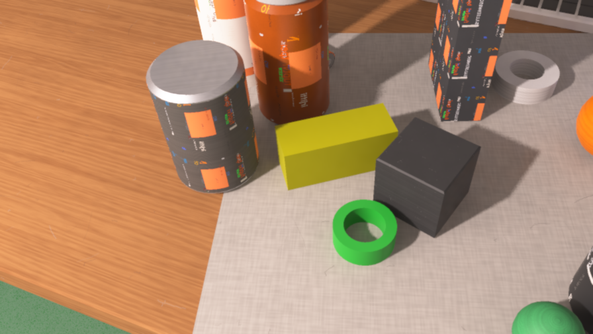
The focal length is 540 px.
The camera is separated from the block at (425, 175) by 39.2 centimeters.
The depth of the spot at (527, 114) is 50.7 centimeters.
The straight-line distance between the block at (425, 175) and the spot at (279, 253) is 12.6 centimeters.
Relative to the camera, the can at (205, 114) sits at a depth of 39.4 centimeters.
The camera is separated from the spot at (194, 123) by 40.0 centimeters.
With the spot at (279, 253) set to zero depth, the spot at (408, 57) sits at 15.2 centimeters.
The vector from the can at (205, 114) to the spot at (408, 57) has a length of 26.9 centimeters.
The direct distance between the spot at (523, 51) and the spot at (226, 162) works out to 32.0 centimeters.
